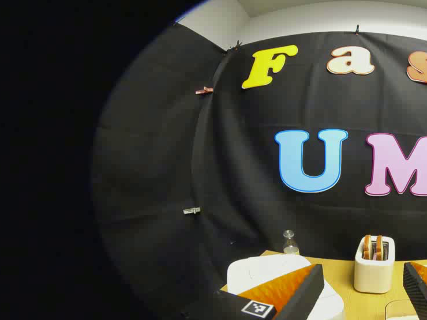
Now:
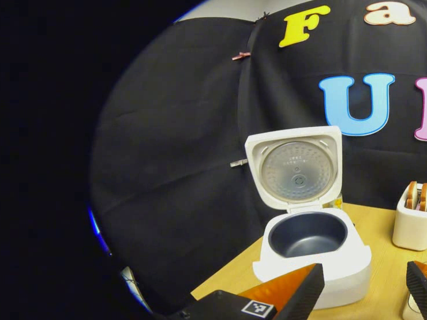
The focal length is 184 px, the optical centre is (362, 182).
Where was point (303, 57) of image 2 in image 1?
[263, 103]
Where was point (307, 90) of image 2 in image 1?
[262, 142]
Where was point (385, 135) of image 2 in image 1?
[337, 191]
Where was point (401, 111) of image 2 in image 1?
[352, 168]
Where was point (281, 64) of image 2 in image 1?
[241, 108]
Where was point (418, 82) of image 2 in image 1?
[369, 138]
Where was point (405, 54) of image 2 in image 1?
[360, 107]
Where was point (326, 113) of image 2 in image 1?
[280, 169]
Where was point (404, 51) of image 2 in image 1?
[358, 107]
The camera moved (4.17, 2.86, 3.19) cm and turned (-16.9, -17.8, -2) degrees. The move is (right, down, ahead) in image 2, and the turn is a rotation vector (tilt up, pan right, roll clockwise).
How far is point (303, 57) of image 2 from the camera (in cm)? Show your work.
Same point in image 1: (263, 103)
Lens distortion: too large to triangulate
Depth ~ 65.8 cm
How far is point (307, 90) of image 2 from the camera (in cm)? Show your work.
Same point in image 1: (262, 142)
Lens distortion: too large to triangulate
Depth ~ 73.5 cm
